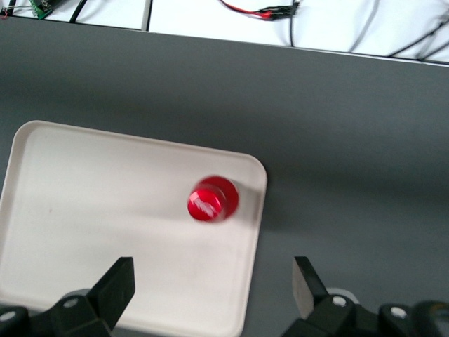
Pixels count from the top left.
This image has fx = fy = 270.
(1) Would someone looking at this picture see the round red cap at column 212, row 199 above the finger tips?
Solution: Yes.
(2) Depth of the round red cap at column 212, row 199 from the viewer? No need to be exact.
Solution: That's 28 cm.
